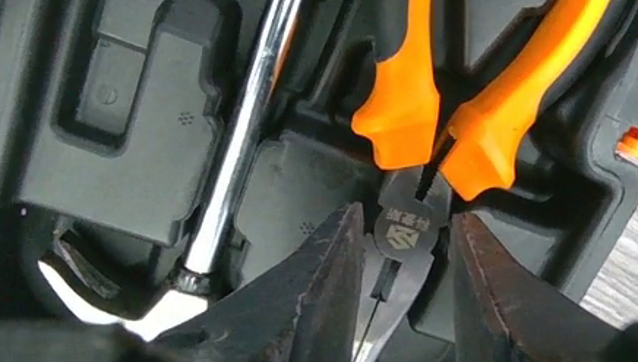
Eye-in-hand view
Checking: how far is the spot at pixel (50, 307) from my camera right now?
about 17.9 cm
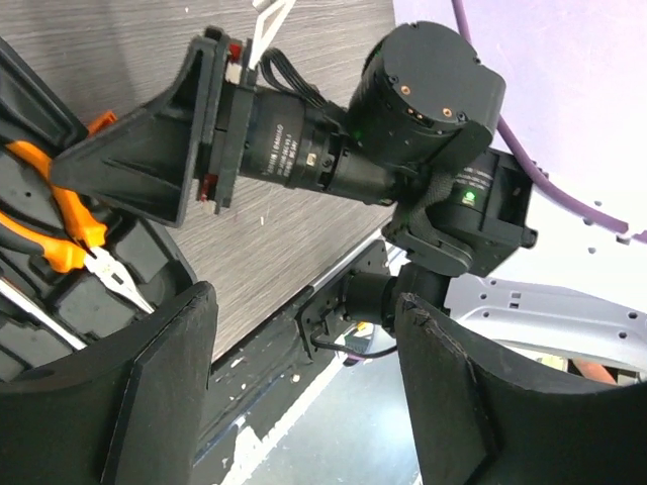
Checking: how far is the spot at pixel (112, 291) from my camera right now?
about 29.1 cm
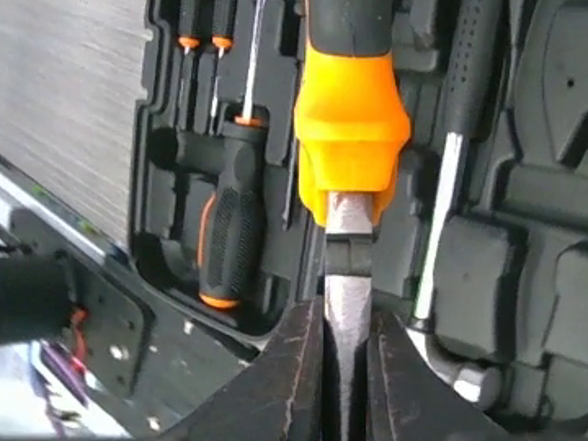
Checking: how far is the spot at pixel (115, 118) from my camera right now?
about 49.5 cm
